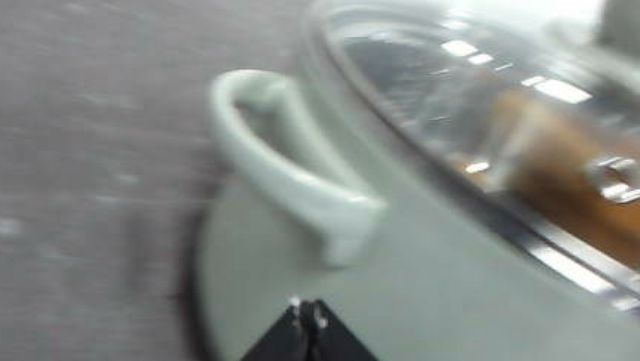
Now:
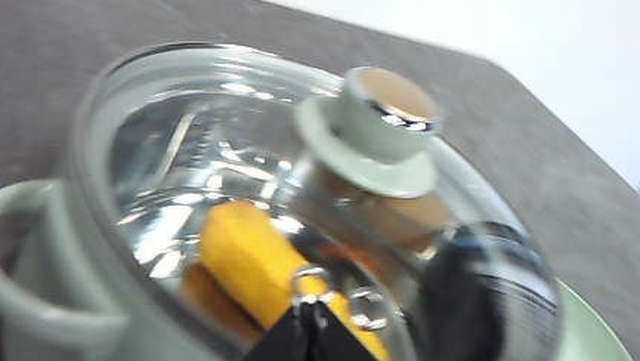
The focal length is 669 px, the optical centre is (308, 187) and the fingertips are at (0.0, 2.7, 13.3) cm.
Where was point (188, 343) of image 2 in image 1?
[466, 227]
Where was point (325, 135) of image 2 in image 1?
[593, 46]
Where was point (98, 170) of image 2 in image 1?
[343, 56]
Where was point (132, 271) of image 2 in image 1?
[398, 137]
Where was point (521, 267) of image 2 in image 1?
out of view
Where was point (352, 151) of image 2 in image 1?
[629, 60]
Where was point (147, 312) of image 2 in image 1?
[414, 189]
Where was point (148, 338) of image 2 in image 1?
[411, 226]
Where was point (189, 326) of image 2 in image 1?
[468, 205]
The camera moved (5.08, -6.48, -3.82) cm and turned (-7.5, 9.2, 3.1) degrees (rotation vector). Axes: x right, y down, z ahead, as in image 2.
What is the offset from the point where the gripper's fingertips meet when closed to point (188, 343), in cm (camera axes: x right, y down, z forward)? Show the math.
Same point in image 1: (466, 227)
Lens distortion: small
With the camera's turn undone = (466, 227) rotated by (7.5, -9.2, -3.1) degrees = (355, 134)
Parallax in y = 134 - 343 = -209 px
Pixels from centre = 134 - 187 = -53 px
Depth = (focal length × move down - pixels from centre × move ahead) / parallax = (669 × (-6.48) - (-53) × (-3.82)) / (-209) = (-4335.12 - 202.46) / (-209) = -4537.58 / (-209) = 21.7 cm
Right of the camera = (x - centre x) × depth / focal length = (188 - 308) × 21.7 / 669 = -3.9 cm
Down from the camera = (y - centre y) × depth / focal length = (343 - 187) × 21.7 / 669 = 5.1 cm
Offset = (right, down, depth) - fingertips = (-3.9, 5.1, 21.7) - (0.0, 2.7, 13.3) = (-3.9, 2.4, 8.4) cm
If I closed now, would that point be between the fingertips? no
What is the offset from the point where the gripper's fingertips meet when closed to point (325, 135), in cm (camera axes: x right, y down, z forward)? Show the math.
Same point in image 1: (593, 46)
Lens distortion: small
With the camera's turn undone = (593, 46) rotated by (7.5, -9.2, -3.1) degrees = (471, -51)
Parallax in y = -51 - 135 = -186 px
Pixels from centre = -51 - 187 = -238 px
Depth = (focal length × move down - pixels from centre × move ahead) / parallax = (669 × (-6.48) - (-238) × (-3.82)) / (-186) = (-4335.12 - 909.16) / (-186) = -5244.28 / (-186) = 28.2 cm
Right of the camera = (x - centre x) × depth / focal length = (325 - 308) × 28.2 / 669 = 0.7 cm
Down from the camera = (y - centre y) × depth / focal length = (135 - 187) × 28.2 / 669 = -2.2 cm
Offset = (right, down, depth) - fingertips = (0.7, -2.2, 28.2) - (0.0, 2.7, 13.3) = (0.7, -4.9, 14.9) cm
If I closed now, would that point be between the fingertips? no
